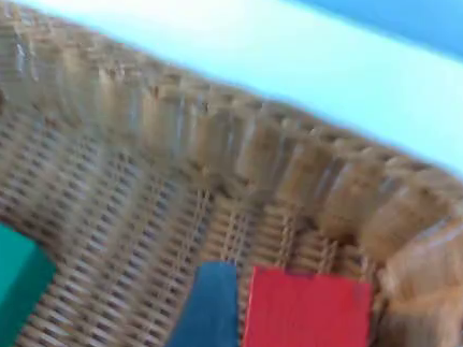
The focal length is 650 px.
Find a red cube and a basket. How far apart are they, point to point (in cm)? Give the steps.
Red cube: at (307, 320), depth ≈ 26.8 cm
Basket: at (204, 133), depth ≈ 31.9 cm
Difference across the image ≈ 8.6 cm
Depth difference = 31.9 − 26.8 = 5.1 cm
Total distance = √(difference across the image² + depth difference²) = √(8.6² + 5.1²) = 10.0 cm
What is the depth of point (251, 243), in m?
0.332
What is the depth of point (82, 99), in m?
0.343
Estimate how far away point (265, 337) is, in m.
0.267
